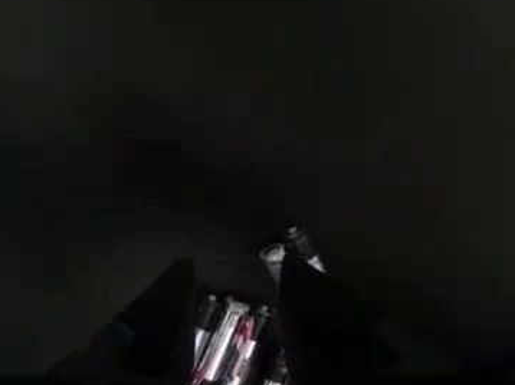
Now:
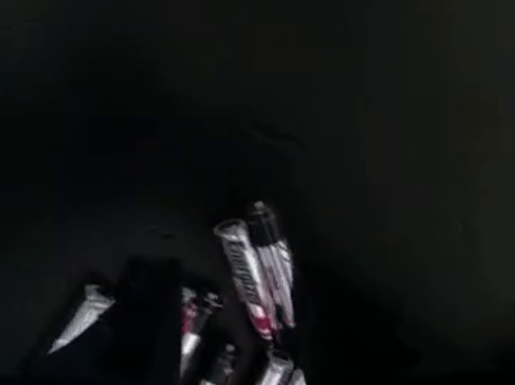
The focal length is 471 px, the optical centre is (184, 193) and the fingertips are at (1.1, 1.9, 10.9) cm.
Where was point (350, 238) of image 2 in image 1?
[373, 250]
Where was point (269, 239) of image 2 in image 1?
[304, 255]
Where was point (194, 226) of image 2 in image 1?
[241, 251]
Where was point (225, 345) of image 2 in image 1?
[280, 348]
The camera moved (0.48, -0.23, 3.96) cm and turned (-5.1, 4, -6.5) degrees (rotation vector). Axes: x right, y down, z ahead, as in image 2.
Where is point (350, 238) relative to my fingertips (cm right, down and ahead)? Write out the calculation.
In image 1: (373, 250)
Lens distortion: small
Corrected for the turn = (373, 250) rotated by (5.1, -4, 6.5) degrees = (329, 225)
Shift in x = 329 − 350 = -21 px
Pixels from centre = 329 − 184 = 145 px
Depth = (focal length × move right − pixels from centre × move ahead) ÷ shift = (471 × 0.48 − 145 × 3.96) ÷ (-21) = (226.08 − 574.2) ÷ (-21) = -348.12 ÷ (-21) = 16.6 cm
Right of the camera = (x − centre x) × depth ÷ focal length = (350 − 184) × 16.6 ÷ 471 = 5.9 cm
Down from the camera = (y − centre y) × depth ÷ focal length = (238 − 193) × 16.6 ÷ 471 = 1.6 cm
Offset = (right, down, depth) − fingertips = (5.9, 1.6, 16.6) − (1.1, 1.9, 10.9) = (4.8, -0.3, 5.7) cm
Is that point where the fingertips would close? no
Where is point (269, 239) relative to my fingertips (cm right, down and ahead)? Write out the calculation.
In image 1: (304, 255)
Lens distortion: small
Corrected for the turn = (304, 255) rotated by (5.1, -4, 6.5) degrees = (263, 223)
Shift in y = 223 − 239 = -16 px
Pixels from centre = 223 − 193 = 30 px
Depth = (focal length × move down − pixels from centre × move ahead) ÷ shift = (471 × (-0.23) − 30 × 3.96) ÷ (-16) = (-108.33 − 118.8) ÷ (-16) = -227.13 ÷ (-16) = 14.2 cm
Right of the camera = (x − centre x) × depth ÷ focal length = (269 − 184) × 14.2 ÷ 471 = 2.6 cm
Down from the camera = (y − centre y) × depth ÷ focal length = (239 − 193) × 14.2 ÷ 471 = 1.4 cm
Offset = (right, down, depth) − fingertips = (2.6, 1.4, 14.2) − (1.1, 1.9, 10.9) = (1.5, -0.5, 3.3) cm
Is that point where the fingertips would close? no
